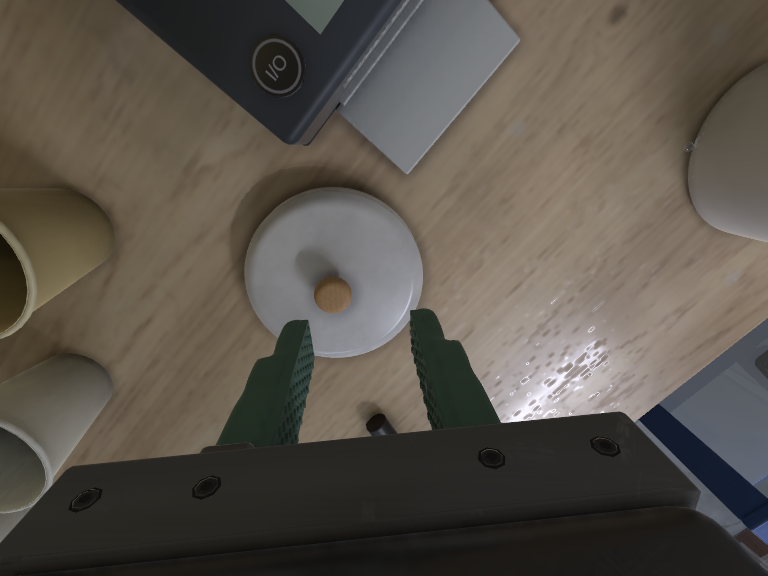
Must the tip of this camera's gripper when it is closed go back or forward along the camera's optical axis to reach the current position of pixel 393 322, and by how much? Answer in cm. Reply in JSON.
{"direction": "forward", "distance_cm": 7.5}

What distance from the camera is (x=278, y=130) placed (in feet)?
0.515

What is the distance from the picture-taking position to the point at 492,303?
0.262 m

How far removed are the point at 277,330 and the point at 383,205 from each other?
0.102 m

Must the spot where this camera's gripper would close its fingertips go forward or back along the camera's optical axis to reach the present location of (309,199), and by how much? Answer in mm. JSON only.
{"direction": "forward", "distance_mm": 47}

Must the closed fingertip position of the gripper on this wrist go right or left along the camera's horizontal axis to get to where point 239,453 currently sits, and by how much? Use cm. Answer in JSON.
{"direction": "left", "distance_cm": 1.8}

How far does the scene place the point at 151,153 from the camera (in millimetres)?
213

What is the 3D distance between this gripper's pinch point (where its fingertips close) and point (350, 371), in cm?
12.0

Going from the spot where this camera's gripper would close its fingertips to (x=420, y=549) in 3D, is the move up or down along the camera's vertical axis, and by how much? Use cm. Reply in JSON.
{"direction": "down", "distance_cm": 1.6}

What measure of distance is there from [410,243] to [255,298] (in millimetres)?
100

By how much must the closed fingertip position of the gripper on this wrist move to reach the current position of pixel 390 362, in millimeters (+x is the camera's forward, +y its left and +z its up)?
(112, -15, -34)

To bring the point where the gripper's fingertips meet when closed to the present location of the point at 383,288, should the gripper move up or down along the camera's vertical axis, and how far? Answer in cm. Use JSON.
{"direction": "up", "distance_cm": 2.0}

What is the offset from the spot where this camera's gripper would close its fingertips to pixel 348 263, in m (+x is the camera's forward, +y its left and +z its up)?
(0.055, 0.011, 0.035)

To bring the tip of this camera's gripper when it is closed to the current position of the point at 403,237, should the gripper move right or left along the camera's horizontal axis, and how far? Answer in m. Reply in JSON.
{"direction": "right", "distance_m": 0.021}

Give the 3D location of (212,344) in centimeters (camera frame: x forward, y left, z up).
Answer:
(25.9, 11.9, -3.9)

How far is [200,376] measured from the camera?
268 millimetres

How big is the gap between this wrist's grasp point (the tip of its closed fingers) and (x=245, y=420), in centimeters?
7.0

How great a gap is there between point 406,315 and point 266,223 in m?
0.101

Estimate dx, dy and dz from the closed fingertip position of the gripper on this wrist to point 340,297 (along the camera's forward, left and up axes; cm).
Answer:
(4.3, 1.4, 1.5)

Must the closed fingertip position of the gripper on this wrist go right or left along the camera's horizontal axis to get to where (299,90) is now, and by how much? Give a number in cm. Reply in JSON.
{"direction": "left", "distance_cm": 2.5}
